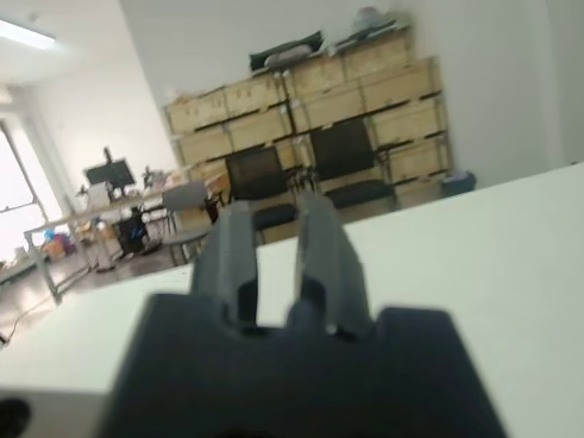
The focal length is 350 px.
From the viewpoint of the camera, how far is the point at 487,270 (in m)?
0.389

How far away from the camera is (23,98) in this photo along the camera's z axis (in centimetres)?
491.6

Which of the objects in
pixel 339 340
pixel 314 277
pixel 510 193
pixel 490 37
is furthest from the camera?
pixel 490 37

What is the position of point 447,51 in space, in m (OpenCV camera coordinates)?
(1.034, -1.110, 2.442)

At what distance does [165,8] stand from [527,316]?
317.1 cm

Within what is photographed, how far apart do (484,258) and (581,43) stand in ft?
7.253

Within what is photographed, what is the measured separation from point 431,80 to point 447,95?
16.3 centimetres

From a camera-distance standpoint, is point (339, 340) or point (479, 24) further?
point (479, 24)

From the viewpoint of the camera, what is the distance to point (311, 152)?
9.256ft

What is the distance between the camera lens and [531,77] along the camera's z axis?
86.39 inches

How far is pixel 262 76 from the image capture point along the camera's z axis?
2.780 meters

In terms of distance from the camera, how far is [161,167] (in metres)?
4.724

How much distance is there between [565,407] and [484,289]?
157 mm

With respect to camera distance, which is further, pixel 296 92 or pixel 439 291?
pixel 296 92

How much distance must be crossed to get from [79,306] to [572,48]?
2.530m

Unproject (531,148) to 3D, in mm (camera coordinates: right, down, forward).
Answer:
(1509, -445, 2311)

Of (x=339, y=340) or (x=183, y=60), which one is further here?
(x=183, y=60)

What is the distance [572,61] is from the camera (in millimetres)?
1958

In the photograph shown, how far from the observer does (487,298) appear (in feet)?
1.117

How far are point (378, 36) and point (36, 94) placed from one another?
193.35 inches

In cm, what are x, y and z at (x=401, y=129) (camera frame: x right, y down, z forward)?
(82.1, -67.4, 272.3)

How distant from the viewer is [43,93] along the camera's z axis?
4.911 metres

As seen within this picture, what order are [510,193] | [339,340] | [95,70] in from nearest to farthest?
[339,340]
[510,193]
[95,70]
